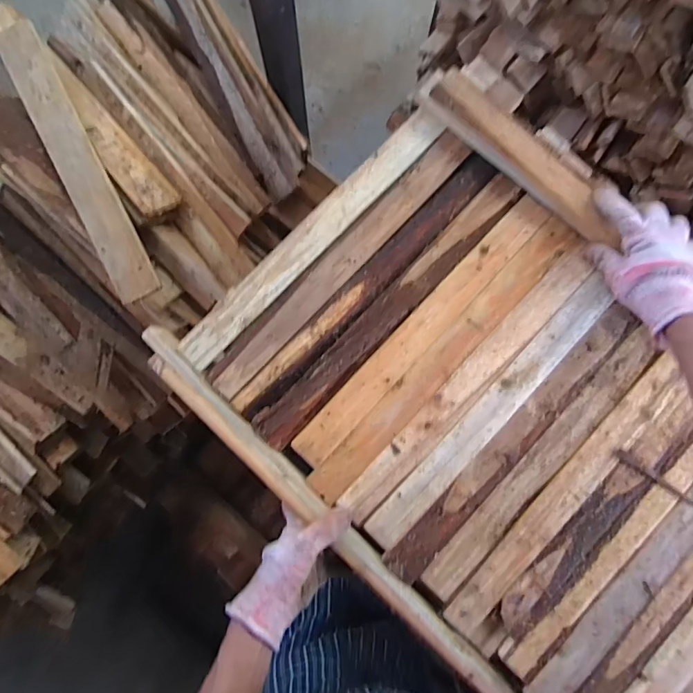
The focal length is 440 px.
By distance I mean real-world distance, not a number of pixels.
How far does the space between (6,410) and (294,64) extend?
1.029m

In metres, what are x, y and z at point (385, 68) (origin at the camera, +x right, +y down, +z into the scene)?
(0.173, -1.231, 1.947)

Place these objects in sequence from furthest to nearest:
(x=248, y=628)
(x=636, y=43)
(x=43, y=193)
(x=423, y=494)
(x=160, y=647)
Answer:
(x=160, y=647) → (x=636, y=43) → (x=43, y=193) → (x=423, y=494) → (x=248, y=628)

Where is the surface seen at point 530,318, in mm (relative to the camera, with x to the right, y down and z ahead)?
(217, -33, 520)

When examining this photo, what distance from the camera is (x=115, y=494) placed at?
4.618 ft

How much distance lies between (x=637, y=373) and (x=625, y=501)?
147 millimetres

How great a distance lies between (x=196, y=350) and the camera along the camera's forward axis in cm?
50.7

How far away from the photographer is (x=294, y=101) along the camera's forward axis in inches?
33.83

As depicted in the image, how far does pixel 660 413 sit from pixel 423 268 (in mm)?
322

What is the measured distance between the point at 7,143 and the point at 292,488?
0.740 metres

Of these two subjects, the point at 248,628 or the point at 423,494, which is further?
the point at 423,494

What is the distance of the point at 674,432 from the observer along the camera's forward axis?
50.8 cm

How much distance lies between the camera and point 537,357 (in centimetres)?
51.5

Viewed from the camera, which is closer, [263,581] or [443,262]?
[263,581]

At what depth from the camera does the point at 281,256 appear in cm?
52.2

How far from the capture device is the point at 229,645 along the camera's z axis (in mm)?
419

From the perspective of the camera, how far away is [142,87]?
805mm

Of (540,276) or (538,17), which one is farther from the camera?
(538,17)

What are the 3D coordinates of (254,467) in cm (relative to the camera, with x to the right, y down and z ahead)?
(-10.4, 13.7, 49.8)

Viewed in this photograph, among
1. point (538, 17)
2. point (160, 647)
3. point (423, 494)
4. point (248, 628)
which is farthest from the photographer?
point (160, 647)

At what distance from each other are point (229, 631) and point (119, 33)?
1.006m

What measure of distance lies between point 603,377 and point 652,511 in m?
0.157

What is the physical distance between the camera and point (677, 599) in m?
0.489
